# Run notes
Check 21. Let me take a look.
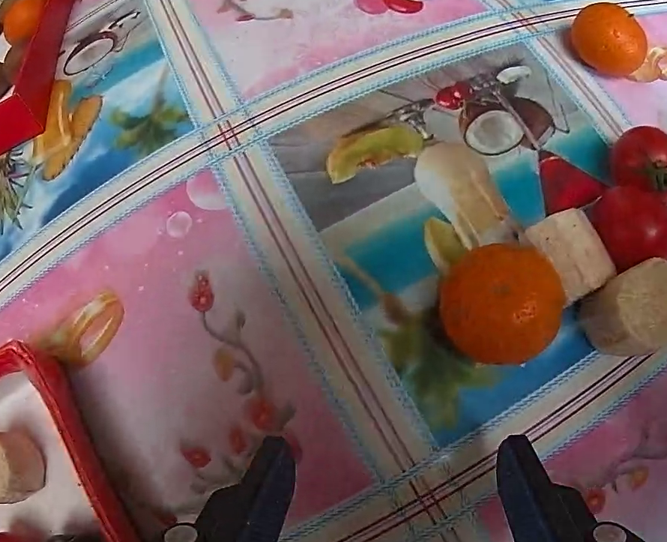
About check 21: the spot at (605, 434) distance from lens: 12.8 cm.
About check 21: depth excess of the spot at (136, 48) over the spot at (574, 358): 6.4 cm.
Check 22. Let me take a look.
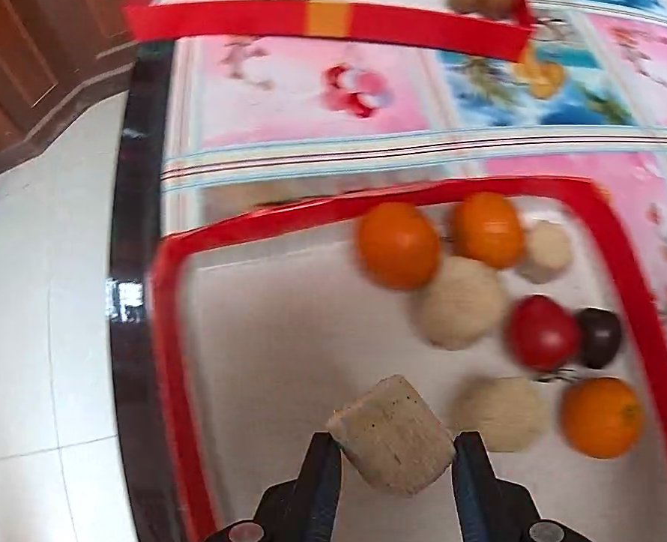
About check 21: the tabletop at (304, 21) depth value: 19.4 cm.
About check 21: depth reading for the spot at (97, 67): 20.0 cm.
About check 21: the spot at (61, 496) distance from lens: 13.1 cm.
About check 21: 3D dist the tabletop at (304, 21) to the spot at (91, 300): 15.1 cm.
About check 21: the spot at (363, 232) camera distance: 15.7 cm.
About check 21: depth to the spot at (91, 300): 15.8 cm.
